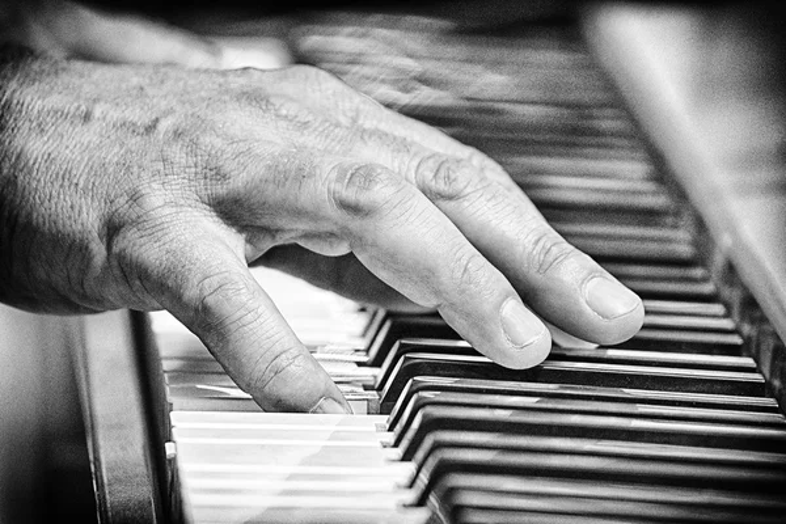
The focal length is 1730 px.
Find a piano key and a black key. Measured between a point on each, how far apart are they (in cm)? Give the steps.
Piano key: pixel (580, 392), depth ≈ 43.1 cm
Black key: pixel (570, 376), depth ≈ 43.9 cm
Offset across the image ≈ 0.4 cm
Depth offset = 43.9 − 43.1 = 0.8 cm
Distance = √(offset across the image² + depth offset²) = √(0.4² + 0.8²) = 0.9 cm
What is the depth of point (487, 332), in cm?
43.7
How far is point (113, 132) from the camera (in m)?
0.480
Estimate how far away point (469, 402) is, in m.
0.423
